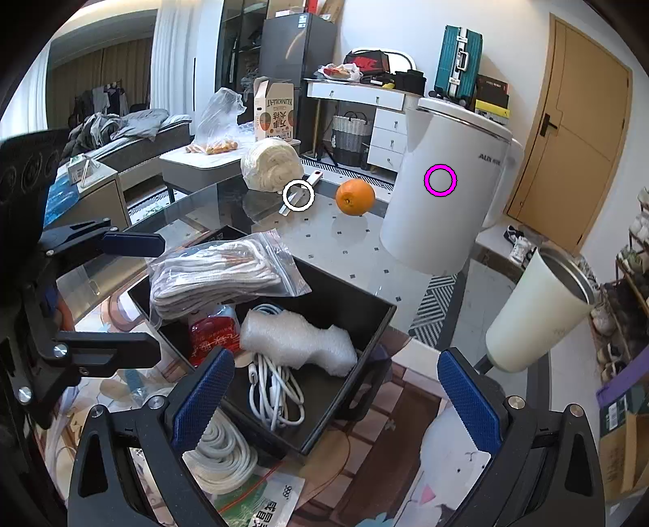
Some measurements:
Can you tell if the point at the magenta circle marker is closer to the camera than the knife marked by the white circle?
yes
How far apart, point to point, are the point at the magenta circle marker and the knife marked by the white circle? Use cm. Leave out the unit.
28.0
